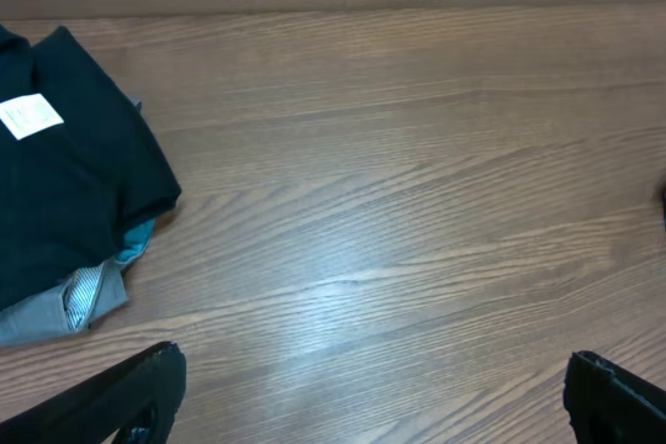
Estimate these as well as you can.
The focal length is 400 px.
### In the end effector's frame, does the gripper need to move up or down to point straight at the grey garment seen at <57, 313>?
To aim directly at the grey garment seen at <57, 313>, the end effector must shift, in its own frame, down.

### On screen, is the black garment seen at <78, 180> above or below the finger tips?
In the 2D image, the black garment seen at <78, 180> is above the finger tips.

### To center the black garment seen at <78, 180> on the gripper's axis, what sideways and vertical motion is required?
To center the black garment seen at <78, 180> on the tool axis, the gripper moves 228 mm left and 32 mm down.

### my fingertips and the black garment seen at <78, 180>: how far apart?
About 314 mm from the black garment seen at <78, 180>.

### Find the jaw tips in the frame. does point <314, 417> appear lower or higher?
In the frame, point <314, 417> appears lower than the jaw tips.

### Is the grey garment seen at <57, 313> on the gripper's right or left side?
From what I can see, left.

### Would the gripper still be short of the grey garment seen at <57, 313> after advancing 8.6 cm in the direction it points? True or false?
true

